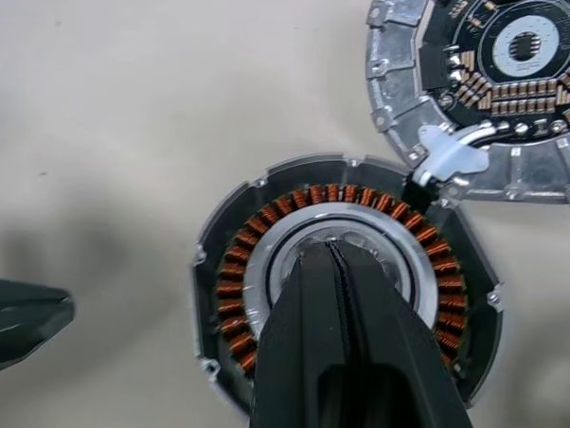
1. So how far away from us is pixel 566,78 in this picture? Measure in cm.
Approximately 10cm.
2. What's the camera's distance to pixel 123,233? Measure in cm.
Approximately 16cm.
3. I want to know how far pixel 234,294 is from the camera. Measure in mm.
Approximately 120mm.
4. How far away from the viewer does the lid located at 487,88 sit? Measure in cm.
Approximately 11cm.
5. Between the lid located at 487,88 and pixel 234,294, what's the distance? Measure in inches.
Approximately 4in.
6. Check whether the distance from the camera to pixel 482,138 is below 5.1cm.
No.
